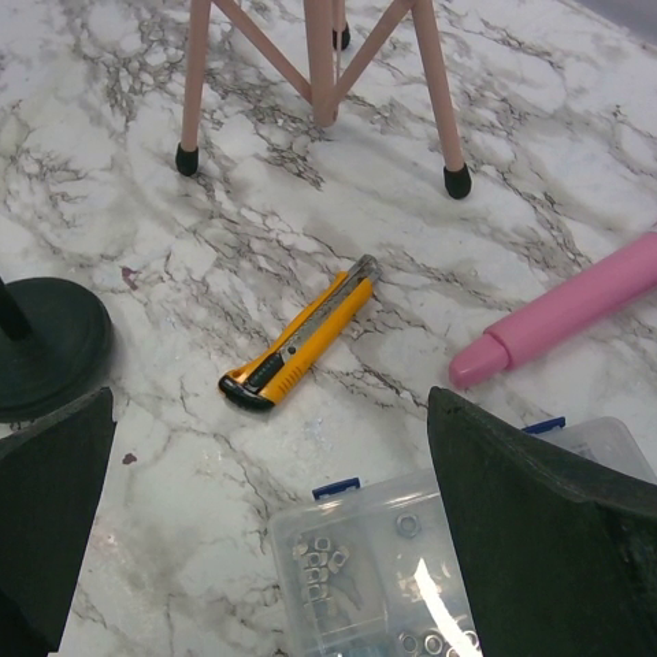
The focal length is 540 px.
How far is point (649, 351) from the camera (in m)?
0.349
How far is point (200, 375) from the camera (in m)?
0.377
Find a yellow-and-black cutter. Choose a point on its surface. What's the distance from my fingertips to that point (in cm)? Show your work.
Where the fingertips would meet: at (267, 403), depth ≈ 14.9 cm
Yellow-and-black cutter: at (255, 386), depth ≈ 34.8 cm
Forward = object depth − fingertip depth = 34.8 − 14.9 = 19.9 cm
Right of the fingertips ≈ -1.6 cm
Down from the fingertips ≈ 1.6 cm
Total distance = √(forward² + right² + down²) = √(19.9² + (-1.6)² + 1.6²) = 20.0 cm
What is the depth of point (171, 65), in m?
0.545
